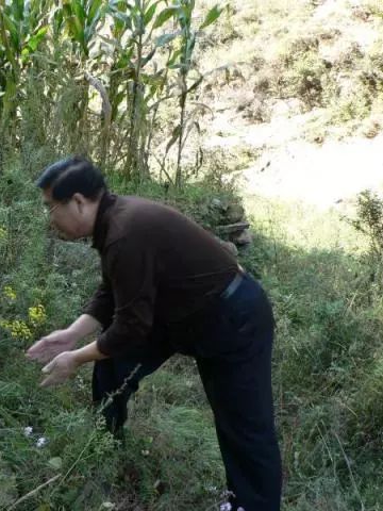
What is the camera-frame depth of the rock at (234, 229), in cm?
692.8
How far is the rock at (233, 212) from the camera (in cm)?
706.2
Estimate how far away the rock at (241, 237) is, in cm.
710.5
